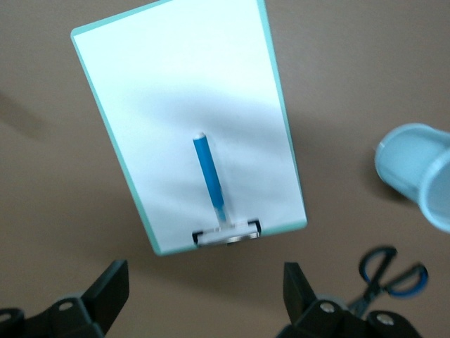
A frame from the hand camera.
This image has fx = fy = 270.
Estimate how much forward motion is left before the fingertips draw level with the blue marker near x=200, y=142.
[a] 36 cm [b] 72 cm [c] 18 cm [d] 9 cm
c
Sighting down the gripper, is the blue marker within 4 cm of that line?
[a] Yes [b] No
b
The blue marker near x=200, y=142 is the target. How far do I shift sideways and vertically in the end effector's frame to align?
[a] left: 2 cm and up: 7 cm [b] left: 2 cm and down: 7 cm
a
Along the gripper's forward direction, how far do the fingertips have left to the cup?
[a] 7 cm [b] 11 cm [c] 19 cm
b
